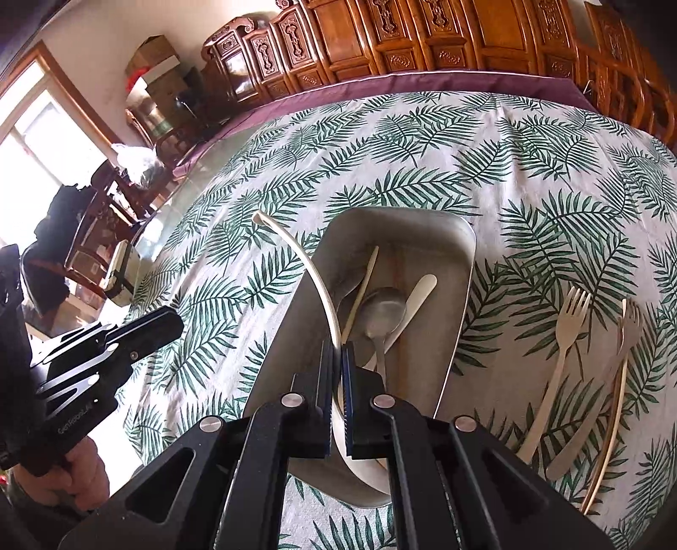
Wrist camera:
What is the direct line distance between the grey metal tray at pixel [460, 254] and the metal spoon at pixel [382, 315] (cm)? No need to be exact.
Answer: 9 cm
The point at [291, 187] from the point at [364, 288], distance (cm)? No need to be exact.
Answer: They're about 23 cm apart.
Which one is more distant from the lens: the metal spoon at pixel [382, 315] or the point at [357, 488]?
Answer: The metal spoon at pixel [382, 315] sits farther back.
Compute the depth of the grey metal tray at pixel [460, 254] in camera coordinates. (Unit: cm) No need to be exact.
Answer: 20 cm, roughly.
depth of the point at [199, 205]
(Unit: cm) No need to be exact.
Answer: 49 cm from the camera.
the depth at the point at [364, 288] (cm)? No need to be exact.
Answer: Looks like 23 cm.
